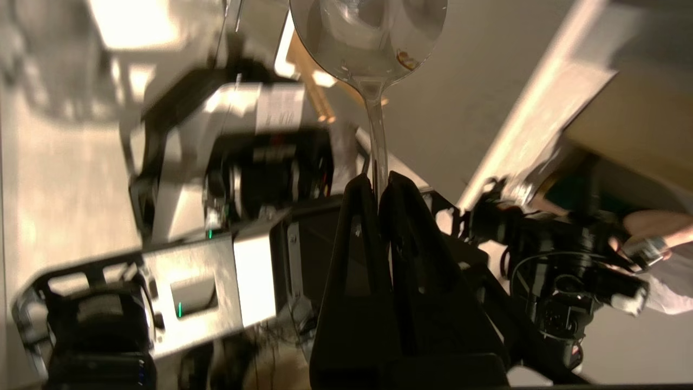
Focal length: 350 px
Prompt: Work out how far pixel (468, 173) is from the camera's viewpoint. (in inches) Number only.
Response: 11.6

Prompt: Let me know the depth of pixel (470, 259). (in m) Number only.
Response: 0.396

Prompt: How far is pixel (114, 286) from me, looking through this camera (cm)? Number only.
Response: 40.3

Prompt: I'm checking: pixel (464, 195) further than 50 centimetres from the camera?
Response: No.

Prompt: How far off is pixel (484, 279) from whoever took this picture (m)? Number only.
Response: 0.377

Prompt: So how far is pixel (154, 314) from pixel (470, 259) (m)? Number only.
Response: 0.392

